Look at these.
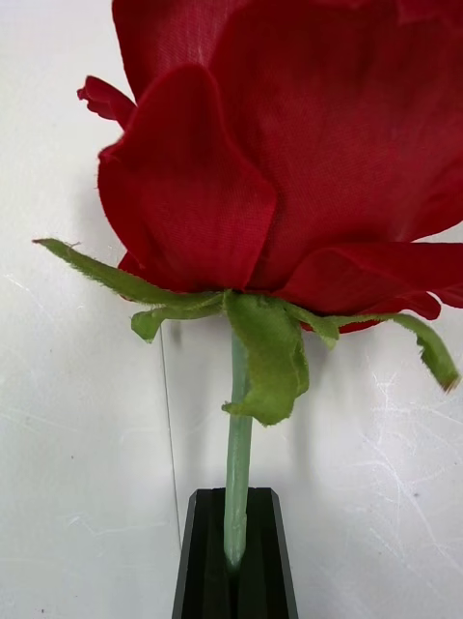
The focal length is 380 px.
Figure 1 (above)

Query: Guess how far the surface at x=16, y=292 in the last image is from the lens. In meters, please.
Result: 0.124
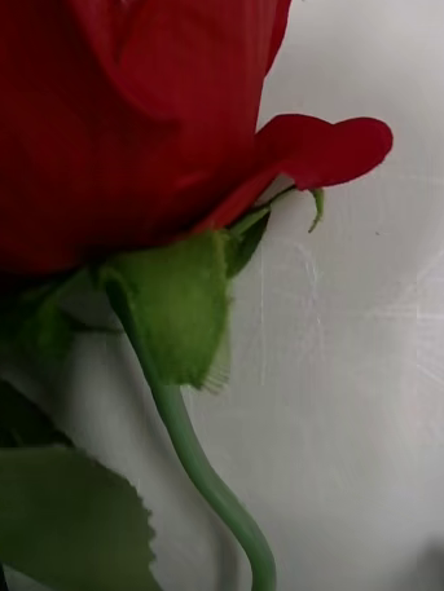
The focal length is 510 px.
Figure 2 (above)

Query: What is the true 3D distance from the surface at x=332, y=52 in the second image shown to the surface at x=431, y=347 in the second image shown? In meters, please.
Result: 0.066
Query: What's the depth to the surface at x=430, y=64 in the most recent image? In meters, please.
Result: 0.110
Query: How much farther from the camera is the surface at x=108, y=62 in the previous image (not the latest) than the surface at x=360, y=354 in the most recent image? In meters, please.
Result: 0.021
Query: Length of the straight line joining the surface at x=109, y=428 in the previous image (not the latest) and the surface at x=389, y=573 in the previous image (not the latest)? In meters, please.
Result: 0.093
